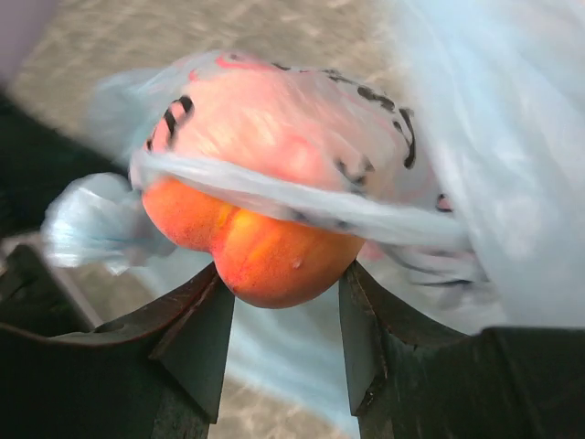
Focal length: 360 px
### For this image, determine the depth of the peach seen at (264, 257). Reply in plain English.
The peach seen at (264, 257) lies at roughly 10.0 cm from the camera.

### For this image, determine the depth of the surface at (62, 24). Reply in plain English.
The surface at (62, 24) lies at roughly 42.2 cm from the camera.

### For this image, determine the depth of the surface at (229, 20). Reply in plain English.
The surface at (229, 20) lies at roughly 34.0 cm from the camera.

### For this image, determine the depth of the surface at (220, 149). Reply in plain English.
The surface at (220, 149) lies at roughly 9.8 cm from the camera.

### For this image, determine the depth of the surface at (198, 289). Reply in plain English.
The surface at (198, 289) lies at roughly 10.2 cm from the camera.

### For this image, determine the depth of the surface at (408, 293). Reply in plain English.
The surface at (408, 293) lies at roughly 26.5 cm from the camera.

